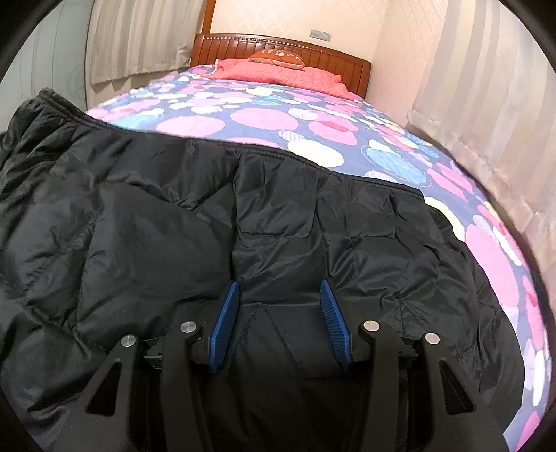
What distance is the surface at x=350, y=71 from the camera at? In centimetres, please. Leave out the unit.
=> 128.2
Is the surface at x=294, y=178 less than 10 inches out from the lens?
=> Yes
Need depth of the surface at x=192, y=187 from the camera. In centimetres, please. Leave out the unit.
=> 13.4
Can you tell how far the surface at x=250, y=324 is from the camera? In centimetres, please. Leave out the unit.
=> 9.8
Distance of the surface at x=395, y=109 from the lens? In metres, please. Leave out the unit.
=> 0.987
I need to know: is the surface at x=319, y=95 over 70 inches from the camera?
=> No
